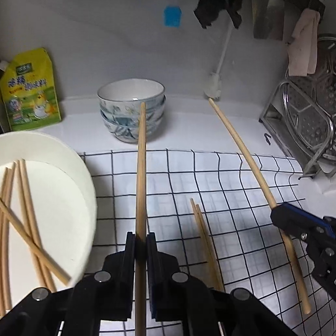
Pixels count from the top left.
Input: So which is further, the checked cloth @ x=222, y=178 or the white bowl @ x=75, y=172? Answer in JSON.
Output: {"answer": "checked cloth"}
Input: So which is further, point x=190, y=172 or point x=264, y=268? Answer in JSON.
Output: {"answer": "point x=190, y=172"}
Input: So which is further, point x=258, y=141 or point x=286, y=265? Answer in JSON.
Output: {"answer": "point x=258, y=141"}
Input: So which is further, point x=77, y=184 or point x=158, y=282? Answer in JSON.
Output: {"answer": "point x=77, y=184"}
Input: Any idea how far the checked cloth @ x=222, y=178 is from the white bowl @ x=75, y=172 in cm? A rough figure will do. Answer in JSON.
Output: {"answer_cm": 25}
